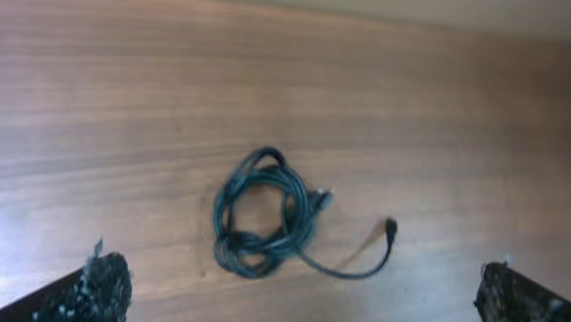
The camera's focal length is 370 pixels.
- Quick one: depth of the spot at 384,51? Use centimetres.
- 59 cm
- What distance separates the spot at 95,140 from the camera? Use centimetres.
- 41 cm
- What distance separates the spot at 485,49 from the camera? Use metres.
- 0.67 m
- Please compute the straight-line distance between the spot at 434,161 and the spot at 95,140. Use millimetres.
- 454 mm
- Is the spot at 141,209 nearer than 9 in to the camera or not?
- no
